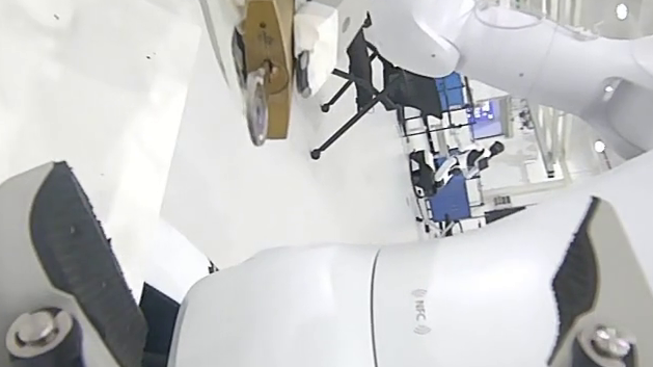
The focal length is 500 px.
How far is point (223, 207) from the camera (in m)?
1.764
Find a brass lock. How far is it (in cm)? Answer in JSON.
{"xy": [269, 25], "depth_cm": 13.0}
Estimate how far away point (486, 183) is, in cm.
541.4
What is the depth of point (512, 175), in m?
5.337
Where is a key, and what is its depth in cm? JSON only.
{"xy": [256, 111], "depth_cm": 14.3}
